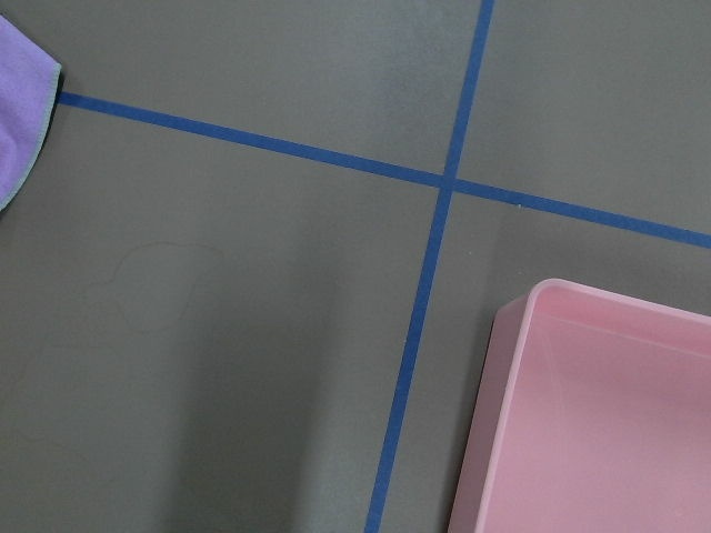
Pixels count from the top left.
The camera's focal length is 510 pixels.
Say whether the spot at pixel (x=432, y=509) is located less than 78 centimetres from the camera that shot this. yes
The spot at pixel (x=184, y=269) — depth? approx. 39.1 centimetres
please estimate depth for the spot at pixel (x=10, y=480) approx. 37.5 centimetres
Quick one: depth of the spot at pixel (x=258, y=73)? approx. 40.8 centimetres
